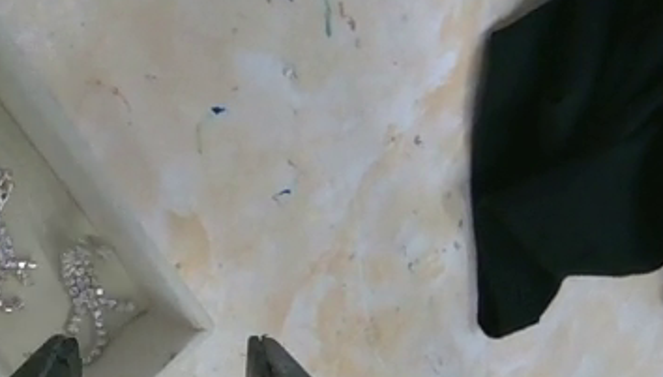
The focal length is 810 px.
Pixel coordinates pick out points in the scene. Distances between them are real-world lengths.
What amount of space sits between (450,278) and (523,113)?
0.197 ft

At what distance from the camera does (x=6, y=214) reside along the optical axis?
187 millimetres

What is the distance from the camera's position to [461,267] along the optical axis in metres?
0.297

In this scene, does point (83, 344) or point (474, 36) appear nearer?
point (83, 344)

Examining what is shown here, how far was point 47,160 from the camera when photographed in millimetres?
191

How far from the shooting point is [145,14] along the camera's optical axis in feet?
0.675

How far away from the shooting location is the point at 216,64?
0.222 meters

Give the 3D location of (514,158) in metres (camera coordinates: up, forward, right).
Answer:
(0.009, 0.288, 0.058)

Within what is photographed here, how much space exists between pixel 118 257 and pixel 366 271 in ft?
0.296

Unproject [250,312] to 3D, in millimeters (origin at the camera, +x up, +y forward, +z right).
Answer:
(-37, 242, -25)

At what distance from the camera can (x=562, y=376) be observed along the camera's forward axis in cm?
34.6

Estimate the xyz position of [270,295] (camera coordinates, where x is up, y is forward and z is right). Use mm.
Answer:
(-32, 246, -19)

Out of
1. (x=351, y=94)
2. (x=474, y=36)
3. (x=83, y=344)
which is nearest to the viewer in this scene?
(x=83, y=344)

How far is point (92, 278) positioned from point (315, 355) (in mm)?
86

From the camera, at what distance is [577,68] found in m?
0.280

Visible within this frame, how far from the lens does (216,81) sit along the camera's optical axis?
0.223m

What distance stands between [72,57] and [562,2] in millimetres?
168

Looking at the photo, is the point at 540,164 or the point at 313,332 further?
the point at 540,164

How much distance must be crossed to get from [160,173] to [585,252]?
14.7 cm

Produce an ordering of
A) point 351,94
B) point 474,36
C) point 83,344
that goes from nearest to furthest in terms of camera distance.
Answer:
point 83,344 → point 351,94 → point 474,36

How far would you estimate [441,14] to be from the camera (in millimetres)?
271

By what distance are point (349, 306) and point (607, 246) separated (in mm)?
87
